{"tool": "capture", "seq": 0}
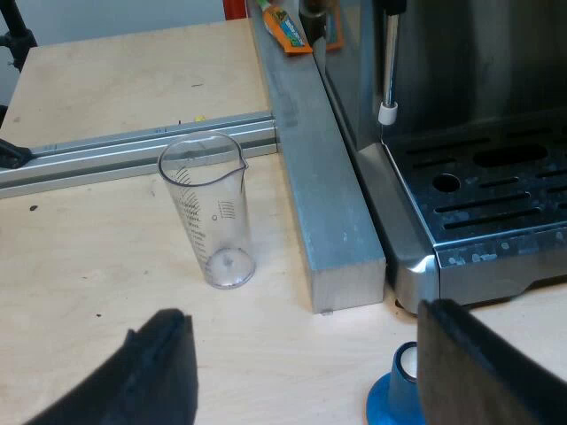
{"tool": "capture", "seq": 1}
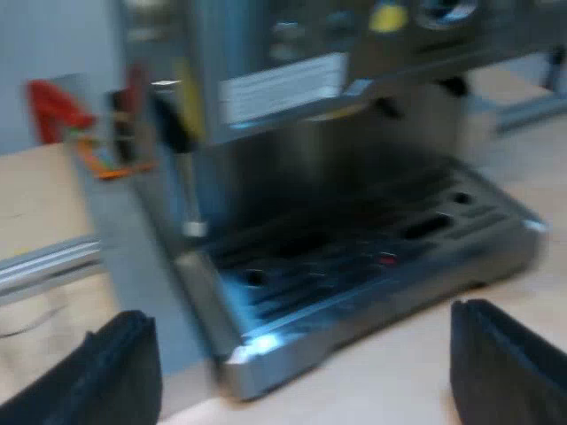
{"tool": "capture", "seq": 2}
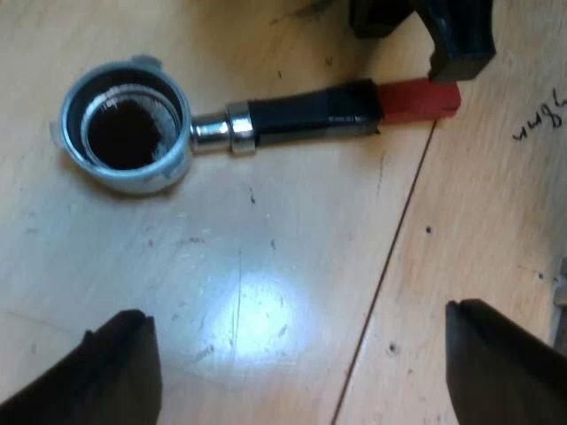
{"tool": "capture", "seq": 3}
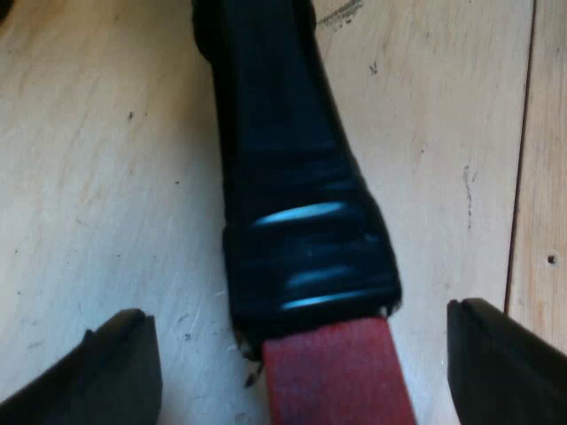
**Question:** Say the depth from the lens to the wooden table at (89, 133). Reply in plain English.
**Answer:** The estimated depth of the wooden table at (89, 133) from the camera is 23.9 cm.

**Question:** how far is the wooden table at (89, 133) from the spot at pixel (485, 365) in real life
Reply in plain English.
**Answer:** The actual distance between the spot at pixel (485, 365) and the wooden table at (89, 133) is close to 19.8 cm.

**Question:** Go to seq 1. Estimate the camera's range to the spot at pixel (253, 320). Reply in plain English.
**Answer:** From the lens, the spot at pixel (253, 320) is about 41.1 cm away.

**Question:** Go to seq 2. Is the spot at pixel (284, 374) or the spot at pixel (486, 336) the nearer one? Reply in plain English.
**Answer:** Between the spot at pixel (486, 336) and the spot at pixel (284, 374), the nearer to the camera turns out to be the spot at pixel (486, 336).

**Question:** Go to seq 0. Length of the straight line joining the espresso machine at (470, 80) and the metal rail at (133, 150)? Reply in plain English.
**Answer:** Between the espresso machine at (470, 80) and the metal rail at (133, 150), the distance is 29.3 cm.

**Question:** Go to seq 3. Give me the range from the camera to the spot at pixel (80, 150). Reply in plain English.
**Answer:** The spot at pixel (80, 150) has a depth from the camera of 23.6 cm.

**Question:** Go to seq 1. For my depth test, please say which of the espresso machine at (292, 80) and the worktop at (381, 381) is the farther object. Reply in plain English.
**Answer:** Of the two, the espresso machine at (292, 80) and the worktop at (381, 381), the farther is the worktop.

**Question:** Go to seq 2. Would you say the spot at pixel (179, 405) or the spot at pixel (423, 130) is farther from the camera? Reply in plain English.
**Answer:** Out of the spot at pixel (179, 405) and the spot at pixel (423, 130), the one further from the camera is the spot at pixel (423, 130).

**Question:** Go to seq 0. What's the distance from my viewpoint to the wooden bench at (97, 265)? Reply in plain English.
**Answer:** The depth at the wooden bench at (97, 265) is 43.1 cm.

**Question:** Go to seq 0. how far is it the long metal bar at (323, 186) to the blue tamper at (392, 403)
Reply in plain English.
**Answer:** In the real scene, the long metal bar at (323, 186) and the blue tamper at (392, 403) are separated by 16.5 cm, point to point.

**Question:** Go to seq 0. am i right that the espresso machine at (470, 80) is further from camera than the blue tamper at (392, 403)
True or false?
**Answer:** True.

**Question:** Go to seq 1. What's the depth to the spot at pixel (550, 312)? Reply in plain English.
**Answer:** The image puts the spot at pixel (550, 312) at a depth of 48.0 cm.

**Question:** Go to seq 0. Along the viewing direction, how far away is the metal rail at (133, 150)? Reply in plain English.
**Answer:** The distance from the camera to the metal rail at (133, 150) is 49.0 cm.

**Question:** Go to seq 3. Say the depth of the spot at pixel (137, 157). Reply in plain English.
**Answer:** From where the picture was taken, the spot at pixel (137, 157) is about 23.6 cm away.

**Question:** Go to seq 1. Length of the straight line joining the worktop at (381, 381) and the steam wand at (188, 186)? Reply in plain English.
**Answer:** The direct distance between the worktop at (381, 381) and the steam wand at (188, 186) works out to 21.9 cm.

